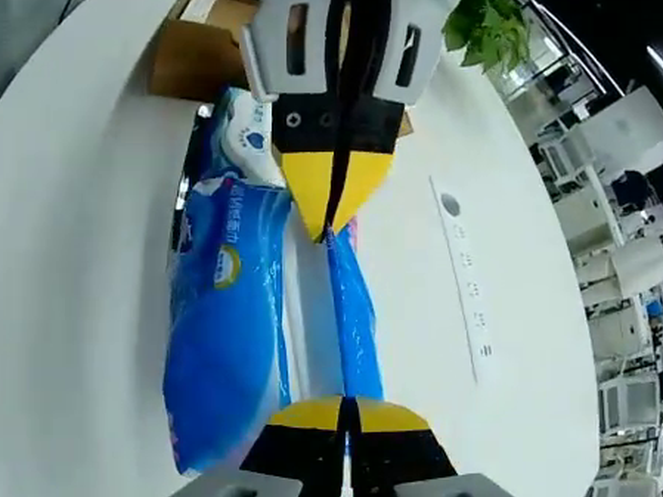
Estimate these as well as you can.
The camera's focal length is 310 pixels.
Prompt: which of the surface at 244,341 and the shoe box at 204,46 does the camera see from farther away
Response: shoe box at 204,46

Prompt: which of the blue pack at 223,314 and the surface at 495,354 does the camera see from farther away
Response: surface at 495,354

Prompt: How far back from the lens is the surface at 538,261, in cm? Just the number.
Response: 54.5

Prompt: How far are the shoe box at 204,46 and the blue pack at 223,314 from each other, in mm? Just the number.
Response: 238

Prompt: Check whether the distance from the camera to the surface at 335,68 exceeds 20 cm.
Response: no

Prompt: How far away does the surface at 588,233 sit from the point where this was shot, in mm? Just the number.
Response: 2213

